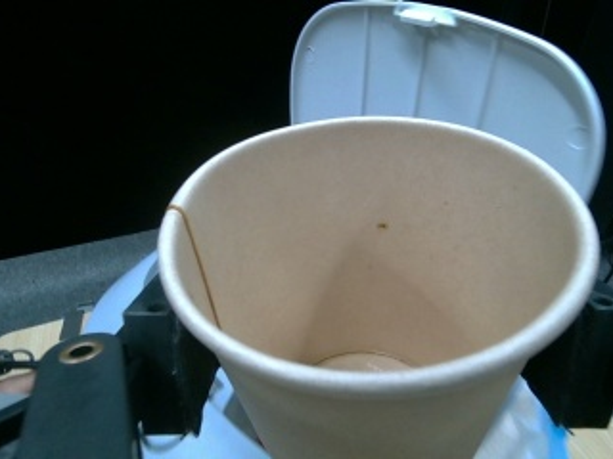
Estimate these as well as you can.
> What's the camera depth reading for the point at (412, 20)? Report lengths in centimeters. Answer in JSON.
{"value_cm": 17.2}
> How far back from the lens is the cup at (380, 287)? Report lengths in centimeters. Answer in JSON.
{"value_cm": 14.1}
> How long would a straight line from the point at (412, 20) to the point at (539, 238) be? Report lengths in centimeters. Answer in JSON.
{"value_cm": 12.9}
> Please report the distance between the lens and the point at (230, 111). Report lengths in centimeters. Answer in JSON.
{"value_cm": 130.8}
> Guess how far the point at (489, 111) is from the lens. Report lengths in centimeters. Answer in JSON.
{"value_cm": 16.9}
